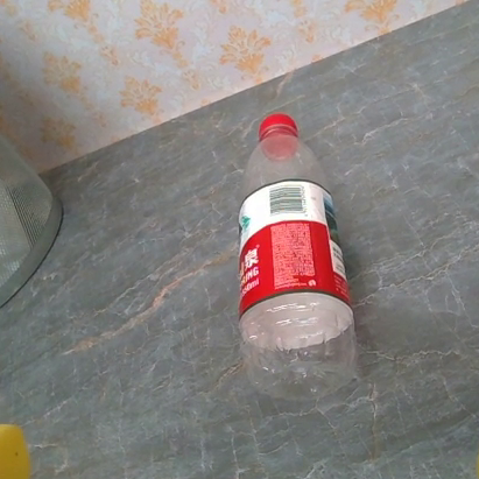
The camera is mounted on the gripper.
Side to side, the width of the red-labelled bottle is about 5.9 cm.
